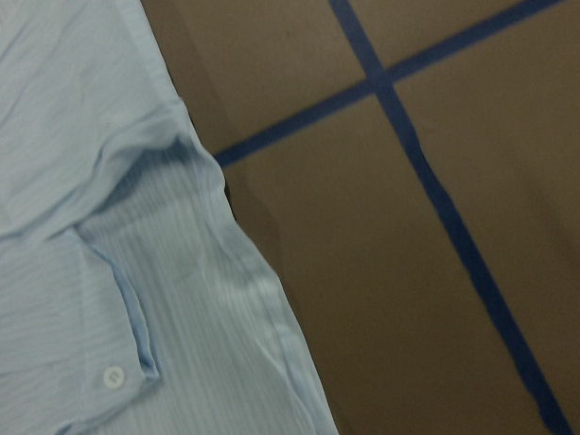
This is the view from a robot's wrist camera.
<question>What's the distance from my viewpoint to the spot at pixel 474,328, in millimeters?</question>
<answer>213</answer>
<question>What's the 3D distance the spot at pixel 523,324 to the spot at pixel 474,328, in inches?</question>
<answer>0.9</answer>
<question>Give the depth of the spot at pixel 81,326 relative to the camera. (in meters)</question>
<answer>0.255</answer>
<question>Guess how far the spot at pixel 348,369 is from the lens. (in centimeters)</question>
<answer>22.4</answer>
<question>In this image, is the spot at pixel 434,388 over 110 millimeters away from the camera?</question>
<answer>Yes.</answer>
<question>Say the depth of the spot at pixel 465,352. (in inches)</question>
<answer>8.4</answer>
